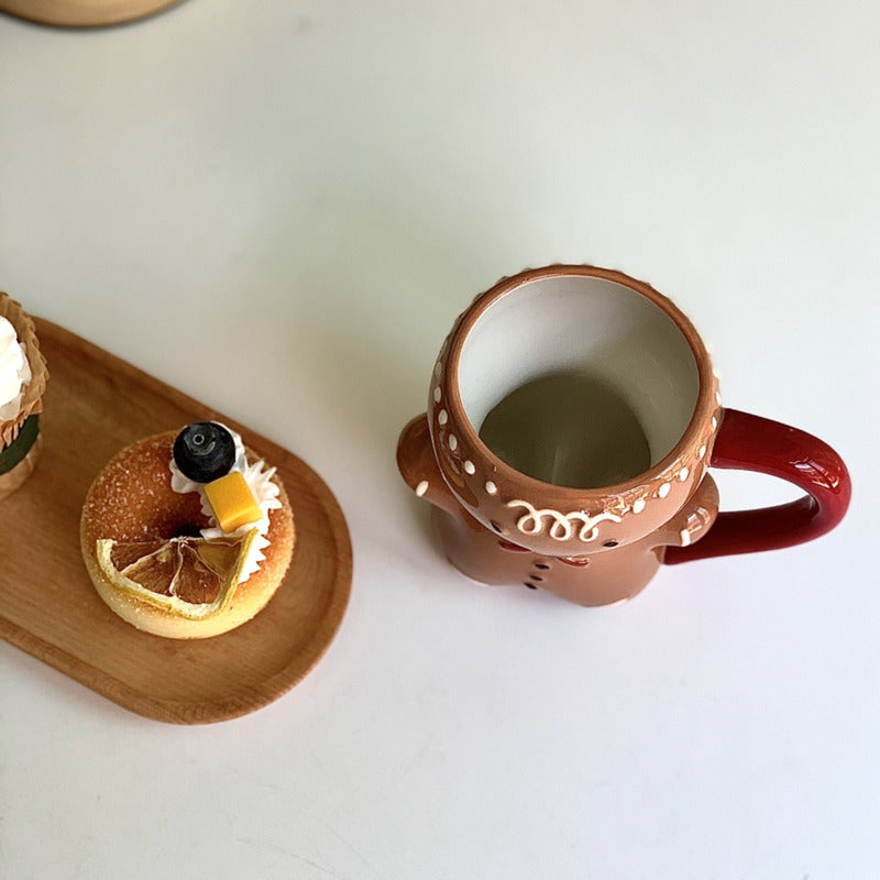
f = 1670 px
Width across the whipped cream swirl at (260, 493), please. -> 0.030 meters
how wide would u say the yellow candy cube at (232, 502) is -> 0.015 meters
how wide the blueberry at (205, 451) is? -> 0.020 meters
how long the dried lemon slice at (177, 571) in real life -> 0.047 meters
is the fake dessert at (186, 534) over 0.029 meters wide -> yes
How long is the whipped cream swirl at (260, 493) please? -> 0.050 meters
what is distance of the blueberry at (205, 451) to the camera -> 0.560 meters
